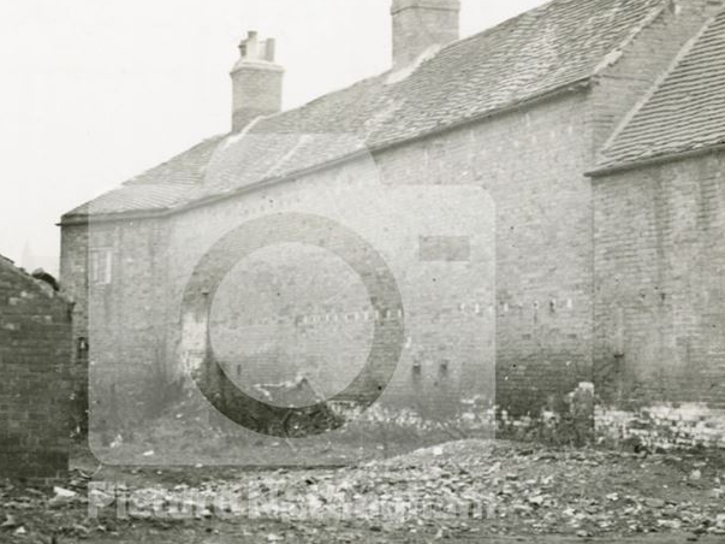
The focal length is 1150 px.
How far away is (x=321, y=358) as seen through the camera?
82.9 ft

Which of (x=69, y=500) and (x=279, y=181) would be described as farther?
(x=279, y=181)

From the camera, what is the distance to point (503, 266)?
19918mm

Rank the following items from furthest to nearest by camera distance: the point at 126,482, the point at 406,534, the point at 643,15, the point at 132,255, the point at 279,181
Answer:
the point at 132,255
the point at 279,181
the point at 643,15
the point at 126,482
the point at 406,534

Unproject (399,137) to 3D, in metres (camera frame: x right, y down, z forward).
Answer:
(0.72, -2.61, 22.83)

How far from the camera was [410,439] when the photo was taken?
22.0 metres

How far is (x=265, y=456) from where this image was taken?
66.7 ft

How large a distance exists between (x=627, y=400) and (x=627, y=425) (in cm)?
36

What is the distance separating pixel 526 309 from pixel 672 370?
142 inches

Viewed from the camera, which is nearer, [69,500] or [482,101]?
[69,500]

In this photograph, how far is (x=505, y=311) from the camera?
19.7 meters

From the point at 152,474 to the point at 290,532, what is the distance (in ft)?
20.5

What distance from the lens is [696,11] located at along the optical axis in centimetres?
1947

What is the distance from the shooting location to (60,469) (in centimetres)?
1232

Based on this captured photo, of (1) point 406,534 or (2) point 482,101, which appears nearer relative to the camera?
(1) point 406,534

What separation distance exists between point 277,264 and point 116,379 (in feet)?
22.2

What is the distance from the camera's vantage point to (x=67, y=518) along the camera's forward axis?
35.5 ft

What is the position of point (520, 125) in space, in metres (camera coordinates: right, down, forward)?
(2.64, -2.45, 19.79)

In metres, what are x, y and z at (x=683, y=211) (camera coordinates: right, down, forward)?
(4.36, -0.82, 16.07)

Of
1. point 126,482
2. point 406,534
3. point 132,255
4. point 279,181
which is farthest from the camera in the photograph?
point 132,255

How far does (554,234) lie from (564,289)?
937 millimetres

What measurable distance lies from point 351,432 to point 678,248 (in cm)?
956

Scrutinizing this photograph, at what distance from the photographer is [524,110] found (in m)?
19.7
